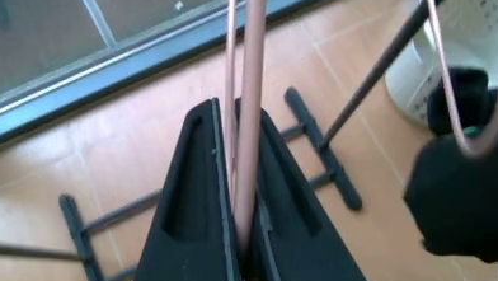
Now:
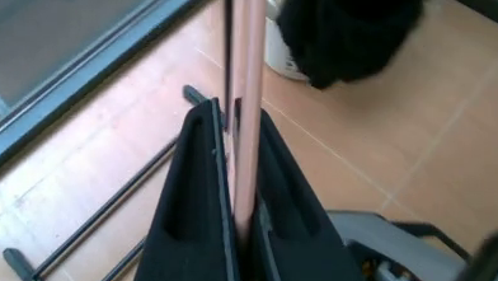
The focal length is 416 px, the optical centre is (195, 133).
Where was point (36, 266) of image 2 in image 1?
[85, 221]
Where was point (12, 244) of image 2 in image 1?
[69, 191]
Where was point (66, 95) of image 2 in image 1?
[164, 56]
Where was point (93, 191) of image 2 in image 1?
[161, 165]
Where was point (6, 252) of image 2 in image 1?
[62, 197]
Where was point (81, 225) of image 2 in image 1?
[140, 196]
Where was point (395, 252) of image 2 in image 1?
out of view
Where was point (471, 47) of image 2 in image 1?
out of view
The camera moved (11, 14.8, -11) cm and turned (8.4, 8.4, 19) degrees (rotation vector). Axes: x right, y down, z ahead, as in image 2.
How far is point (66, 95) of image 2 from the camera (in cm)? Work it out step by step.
Same point in image 1: (164, 56)
Lens distortion: small
Without the rotation = (164, 56) rotated by (-8.4, -8.4, -19) degrees = (90, 140)
Disparity in y = 140 - 95 = 45 px
Pixels from centre = 140 - 133 = 7 px
Depth = (focal length * move down - pixels from centre * move ahead) / disparity = (416 * 14.8 - 7 * (-11)) / 45 = (6156.8 - (-77)) / 45 = 6233.8 / 45 = 138.5 cm
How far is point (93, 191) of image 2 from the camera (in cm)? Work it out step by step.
Same point in image 1: (161, 165)
Lens distortion: small
Without the rotation = (161, 165) rotated by (-8.4, -8.4, -19) degrees = (121, 248)
Disparity in y = 248 - 191 = 57 px
Pixels from centre = 248 - 133 = 115 px
Depth = (focal length * move down - pixels from centre * move ahead) / disparity = (416 * 14.8 - 115 * (-11)) / 57 = (6156.8 - (-1265)) / 57 = 7421.8 / 57 = 130.2 cm
